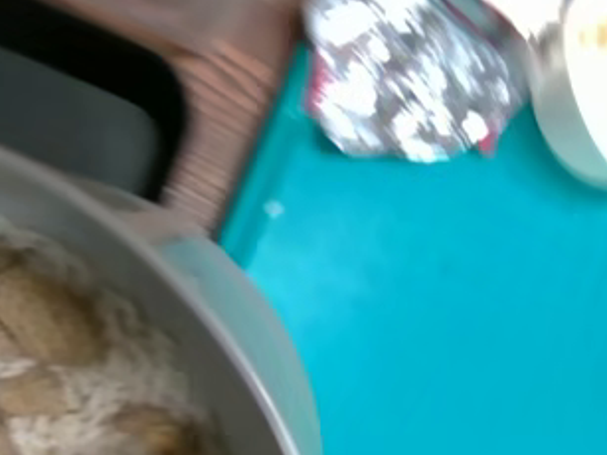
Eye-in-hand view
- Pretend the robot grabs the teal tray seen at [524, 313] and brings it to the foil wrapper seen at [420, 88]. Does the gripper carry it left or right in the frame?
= left
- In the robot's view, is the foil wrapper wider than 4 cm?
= yes
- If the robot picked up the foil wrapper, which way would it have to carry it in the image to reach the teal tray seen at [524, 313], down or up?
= down
